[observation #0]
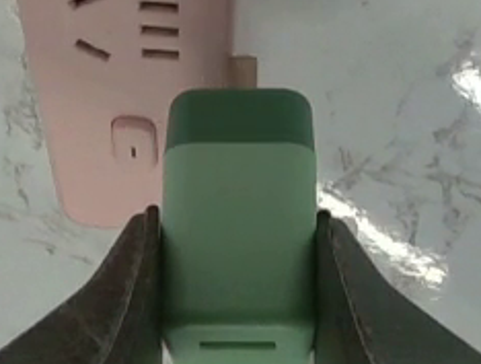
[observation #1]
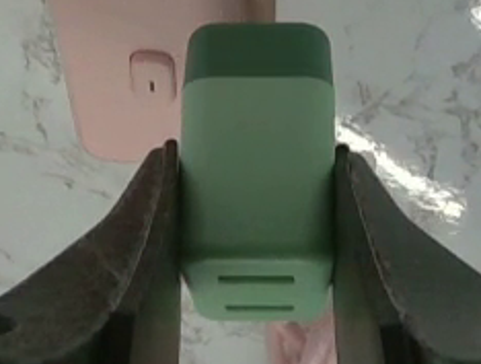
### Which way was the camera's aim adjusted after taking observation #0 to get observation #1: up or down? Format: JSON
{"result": "down"}

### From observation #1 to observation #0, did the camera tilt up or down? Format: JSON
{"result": "up"}

